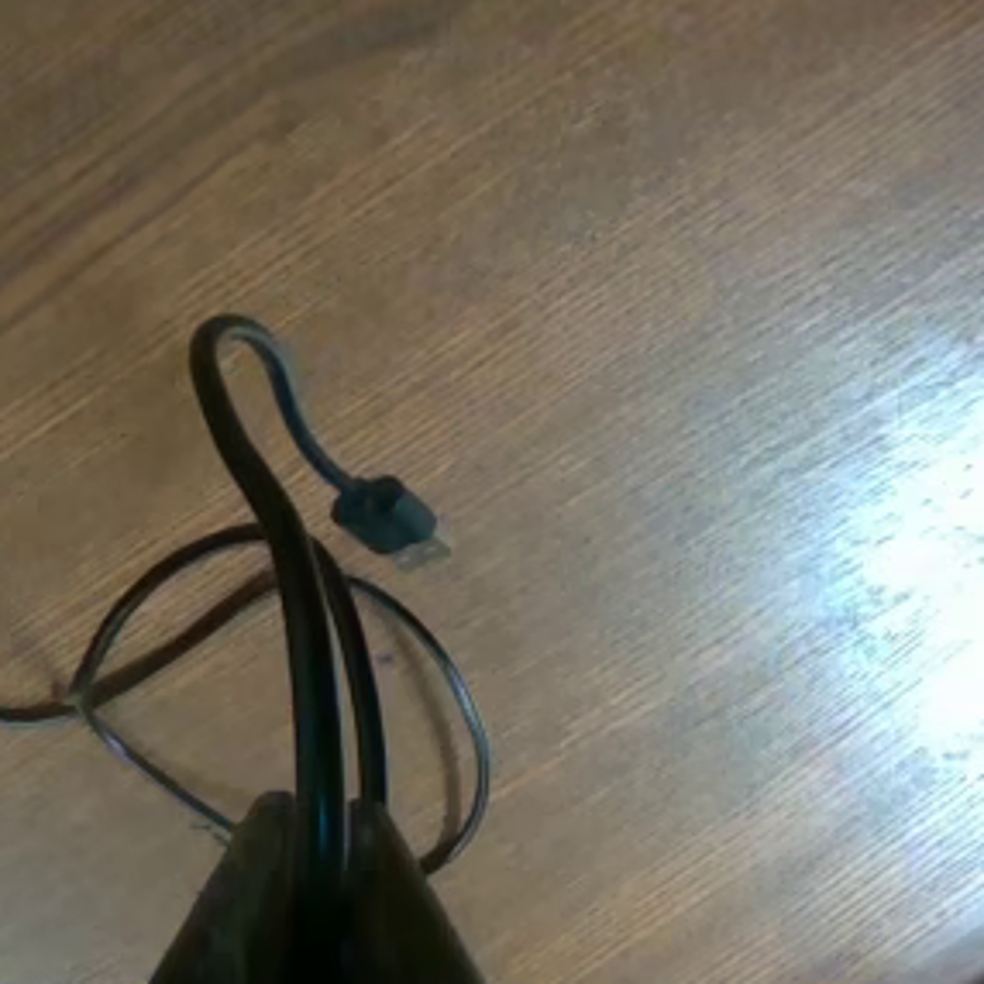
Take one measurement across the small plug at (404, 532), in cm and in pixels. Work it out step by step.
Actual size ≈ 3.0 cm
Edges: (353, 489), (437, 560)
Size in pixels = √((437 − 353)² + (560 − 489)²) = 110 px
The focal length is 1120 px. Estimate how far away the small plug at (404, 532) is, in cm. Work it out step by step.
Distance from the camera = focal length × actual size ÷ size in pixels = 1120 × 3.0 ÷ 110 = 30.5 cm
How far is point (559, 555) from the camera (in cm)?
30.1
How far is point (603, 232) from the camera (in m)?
0.29
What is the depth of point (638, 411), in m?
0.30
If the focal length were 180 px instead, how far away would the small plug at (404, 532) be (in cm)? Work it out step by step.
Distance from the camera = focal length × actual size ÷ size in pixels = 180 × 3.0 ÷ 110 = 4.9 cm
